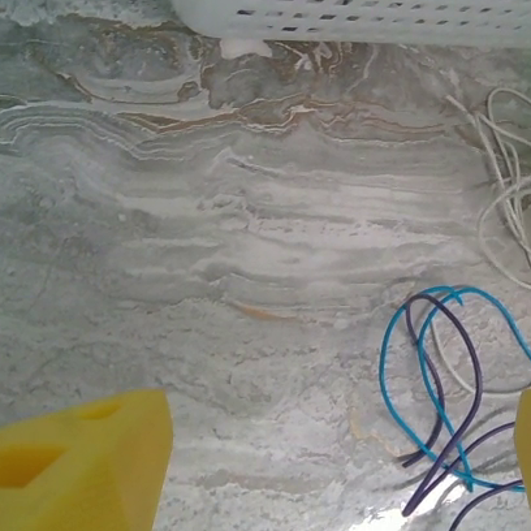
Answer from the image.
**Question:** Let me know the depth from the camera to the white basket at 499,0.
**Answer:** 18.9 centimeters

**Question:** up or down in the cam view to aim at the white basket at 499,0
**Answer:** Up

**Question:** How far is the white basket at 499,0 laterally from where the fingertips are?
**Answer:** 5.8 centimeters to the right

